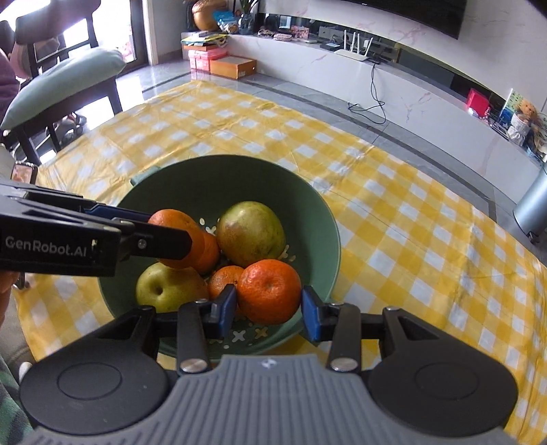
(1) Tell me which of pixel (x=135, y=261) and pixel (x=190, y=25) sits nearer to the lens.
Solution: pixel (x=135, y=261)
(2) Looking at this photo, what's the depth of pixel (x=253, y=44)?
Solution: 1.57 m
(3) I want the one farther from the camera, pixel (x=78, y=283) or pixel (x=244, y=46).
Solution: pixel (x=244, y=46)
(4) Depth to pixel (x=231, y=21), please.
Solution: 1.57 m
